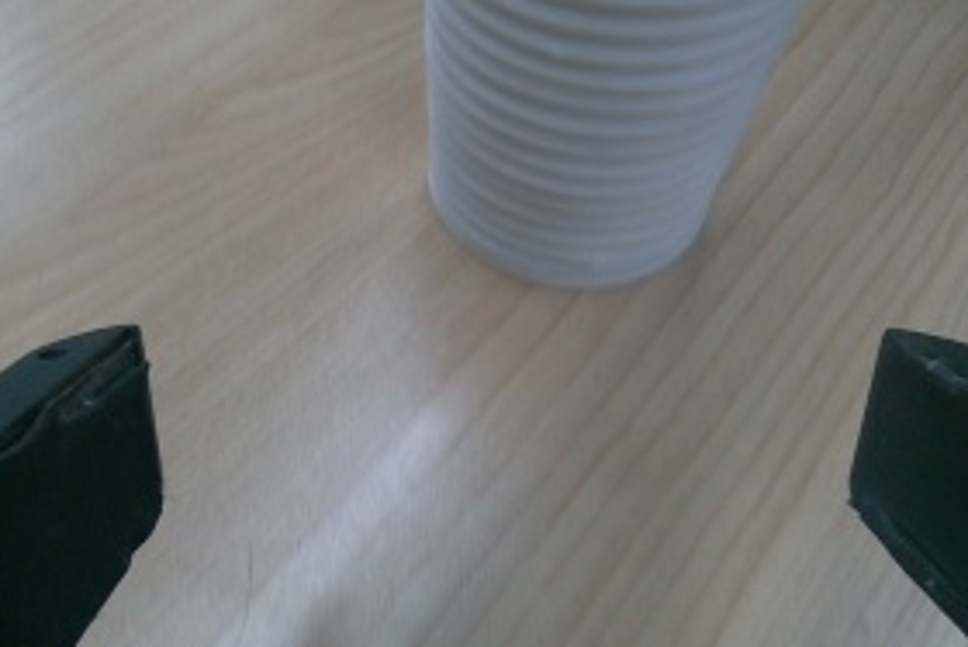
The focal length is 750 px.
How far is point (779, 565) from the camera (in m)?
0.149
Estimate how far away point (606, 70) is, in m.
0.127
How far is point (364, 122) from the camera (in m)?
0.208
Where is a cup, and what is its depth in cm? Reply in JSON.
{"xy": [603, 53], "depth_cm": 12.4}
